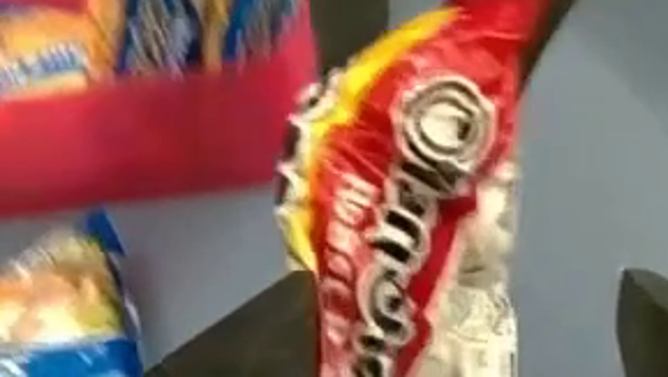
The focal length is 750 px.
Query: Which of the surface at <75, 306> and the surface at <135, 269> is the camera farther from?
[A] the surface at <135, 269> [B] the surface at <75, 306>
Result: A
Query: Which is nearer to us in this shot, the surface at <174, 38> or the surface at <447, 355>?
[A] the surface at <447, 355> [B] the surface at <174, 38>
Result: A
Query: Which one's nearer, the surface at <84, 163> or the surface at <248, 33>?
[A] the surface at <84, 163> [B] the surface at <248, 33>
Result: B
